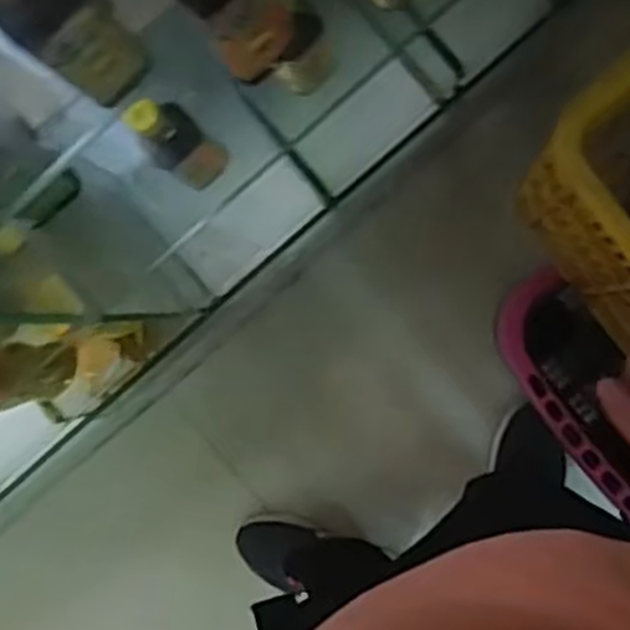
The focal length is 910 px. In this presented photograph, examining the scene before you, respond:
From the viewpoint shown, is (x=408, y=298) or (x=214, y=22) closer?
(x=214, y=22)

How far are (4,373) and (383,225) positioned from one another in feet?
2.339

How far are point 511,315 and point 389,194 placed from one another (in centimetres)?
51.6

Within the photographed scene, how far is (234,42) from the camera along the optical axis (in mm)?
655

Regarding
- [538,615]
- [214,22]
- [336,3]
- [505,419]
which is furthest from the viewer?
[505,419]

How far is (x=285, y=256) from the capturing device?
3.915ft

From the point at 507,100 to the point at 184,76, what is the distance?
457 mm

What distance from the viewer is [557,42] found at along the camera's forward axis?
4.064ft

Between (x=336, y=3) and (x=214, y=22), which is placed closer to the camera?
(x=214, y=22)

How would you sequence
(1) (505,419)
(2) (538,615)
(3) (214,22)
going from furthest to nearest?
(1) (505,419), (3) (214,22), (2) (538,615)

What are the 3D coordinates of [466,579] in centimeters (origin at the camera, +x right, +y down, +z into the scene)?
(9.3, 16.2, 55.2)

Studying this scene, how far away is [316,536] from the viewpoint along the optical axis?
1.395 meters

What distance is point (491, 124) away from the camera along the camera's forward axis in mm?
1332

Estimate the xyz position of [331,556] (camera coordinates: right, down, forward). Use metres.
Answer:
(0.025, 0.371, 1.389)

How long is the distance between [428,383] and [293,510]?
0.972ft

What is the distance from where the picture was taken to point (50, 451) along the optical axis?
120.6cm

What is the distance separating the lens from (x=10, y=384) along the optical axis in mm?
942

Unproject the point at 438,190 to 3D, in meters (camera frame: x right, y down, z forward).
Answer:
(0.189, -0.190, 1.406)

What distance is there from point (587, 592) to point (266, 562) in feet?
2.992

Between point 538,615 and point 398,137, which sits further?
point 398,137

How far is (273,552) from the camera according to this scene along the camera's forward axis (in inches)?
55.05

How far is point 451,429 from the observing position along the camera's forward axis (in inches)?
57.09

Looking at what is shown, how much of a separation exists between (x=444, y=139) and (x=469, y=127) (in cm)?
4.3
